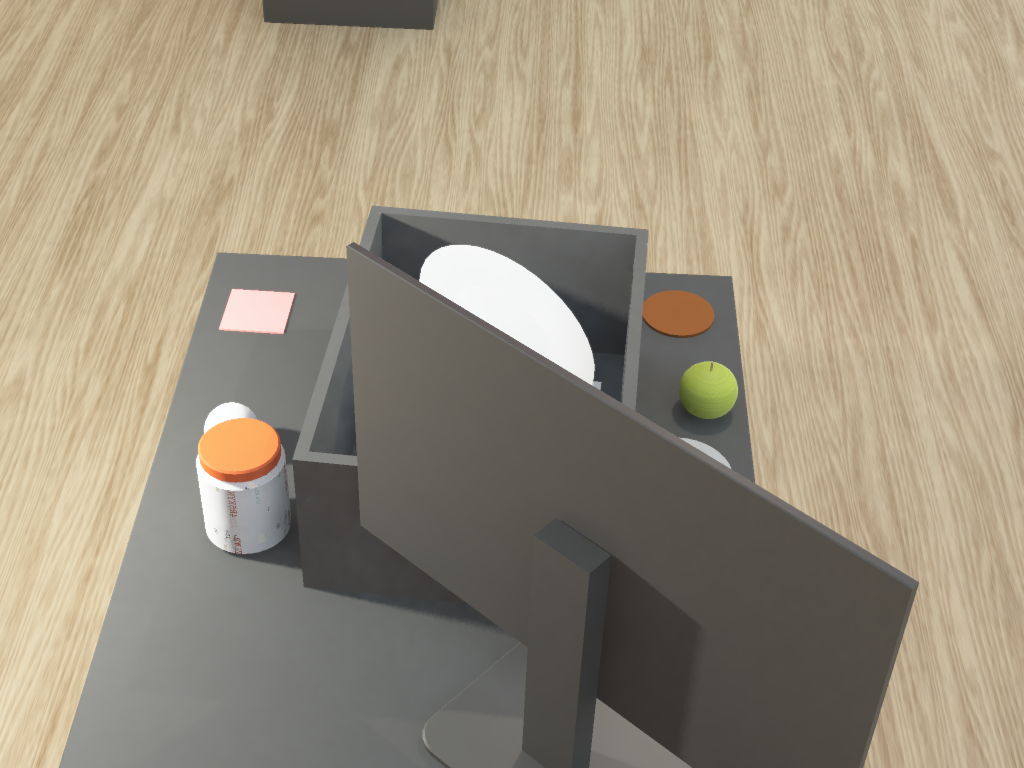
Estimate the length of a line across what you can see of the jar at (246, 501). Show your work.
Physical size ≈ 13.1 cm
Edges: (234, 419), (254, 552)
Size in pixels = sqrt((254 - 234)^2 + (552 - 419)^2) = 134 px
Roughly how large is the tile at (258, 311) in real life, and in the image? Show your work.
Physical size ≈ 7.4 cm
Edges: (225, 309), (288, 313)
Size in pixels = sqrt((288 - 225)^2 + (313 - 309)^2) = 63 px
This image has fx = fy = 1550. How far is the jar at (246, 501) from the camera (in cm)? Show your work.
Depth = focal length * physical size / size in pixels = 1550 * 13.1 / 134 = 151.5 cm
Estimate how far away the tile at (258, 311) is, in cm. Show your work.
Depth = focal length * physical size / size in pixels = 1550 * 7.4 / 63 = 182.1 cm
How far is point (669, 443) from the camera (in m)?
1.043
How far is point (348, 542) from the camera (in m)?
1.438
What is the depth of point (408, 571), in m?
1.456
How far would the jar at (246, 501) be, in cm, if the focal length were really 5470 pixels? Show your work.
Depth = focal length * physical size / size in pixels = 5470 * 13.1 / 134 = 534.8 cm
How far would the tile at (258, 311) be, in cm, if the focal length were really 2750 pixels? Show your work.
Depth = focal length * physical size / size in pixels = 2750 * 7.4 / 63 = 323.0 cm
